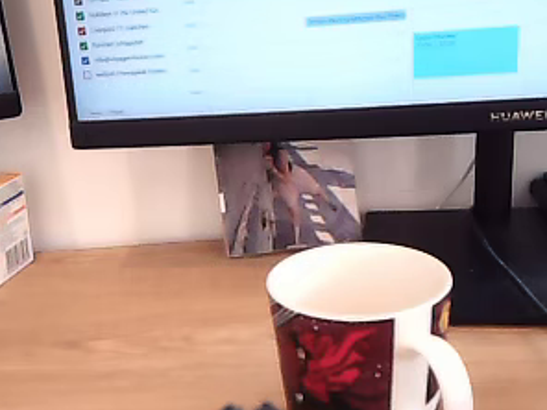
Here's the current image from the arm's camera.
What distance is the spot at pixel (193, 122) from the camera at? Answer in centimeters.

~53.0 cm

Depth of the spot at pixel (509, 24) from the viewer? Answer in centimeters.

~49.6 cm

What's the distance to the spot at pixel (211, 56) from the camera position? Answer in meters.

~0.516 m

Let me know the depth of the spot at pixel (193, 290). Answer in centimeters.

~58.7 cm

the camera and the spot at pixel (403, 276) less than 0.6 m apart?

Yes

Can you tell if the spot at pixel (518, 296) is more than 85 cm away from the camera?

No

